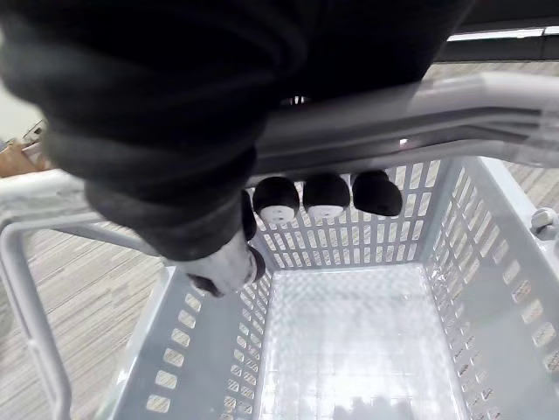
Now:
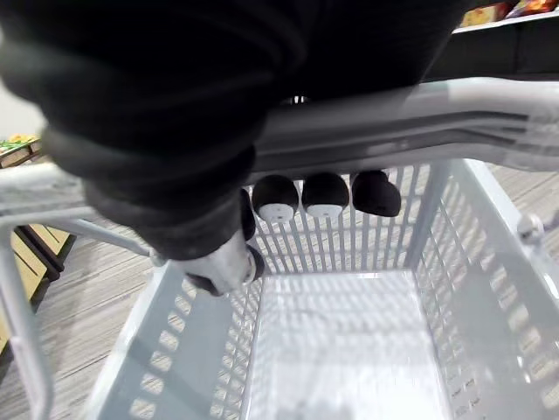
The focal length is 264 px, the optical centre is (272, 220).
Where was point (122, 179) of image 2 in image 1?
on the gripper
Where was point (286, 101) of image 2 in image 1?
on the gripper
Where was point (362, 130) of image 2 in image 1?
on the gripper
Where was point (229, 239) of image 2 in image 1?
on the gripper
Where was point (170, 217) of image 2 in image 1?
on the gripper
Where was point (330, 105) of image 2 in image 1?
on the gripper
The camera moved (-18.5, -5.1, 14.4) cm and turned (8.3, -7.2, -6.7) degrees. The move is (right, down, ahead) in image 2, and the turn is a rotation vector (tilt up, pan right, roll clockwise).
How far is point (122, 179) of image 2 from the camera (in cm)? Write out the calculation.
Same point in image 1: it moves with the camera, so can't triangulate
Depth by eye ≈ 5.2 cm
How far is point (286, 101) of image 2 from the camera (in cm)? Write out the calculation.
Same point in image 1: it moves with the camera, so can't triangulate
Depth by eye ≈ 7.7 cm
